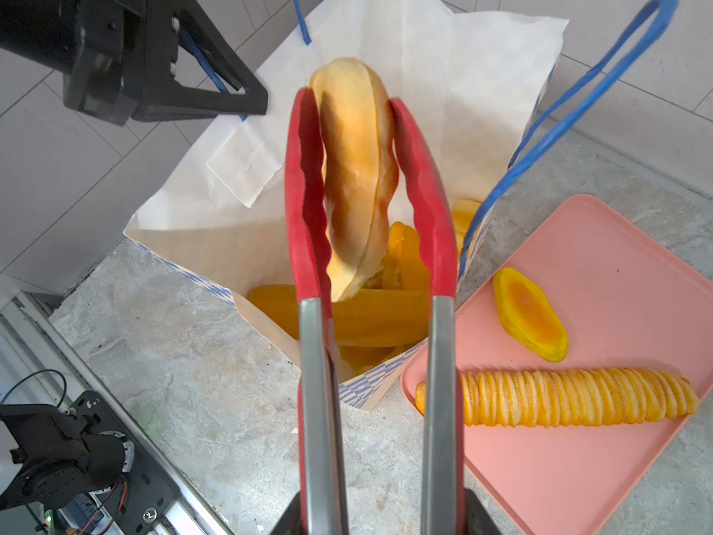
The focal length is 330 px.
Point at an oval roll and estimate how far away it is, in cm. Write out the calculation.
Pixel: (531, 315)
Edges: (505, 330), (549, 304)
Size in the image = sqrt((549 - 505)^2 + (330 - 304)^2) = 51 px
True size: about 6.2 cm
Distance = focal length * true size / size in the image = 330 * 6.2 / 51 = 40.1 cm
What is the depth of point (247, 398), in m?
0.453
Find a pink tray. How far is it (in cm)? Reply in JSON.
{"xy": [618, 487], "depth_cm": 37.9}
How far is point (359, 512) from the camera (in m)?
0.400
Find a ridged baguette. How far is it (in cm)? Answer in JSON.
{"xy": [566, 405], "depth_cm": 38.0}
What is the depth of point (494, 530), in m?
0.077
